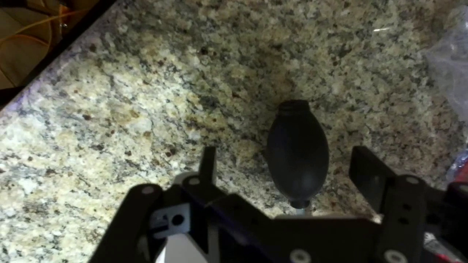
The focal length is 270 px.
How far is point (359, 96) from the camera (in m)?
0.261
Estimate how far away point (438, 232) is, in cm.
11.5
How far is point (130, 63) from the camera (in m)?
0.215
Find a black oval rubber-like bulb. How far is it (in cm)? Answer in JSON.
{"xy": [298, 157], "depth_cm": 20.8}
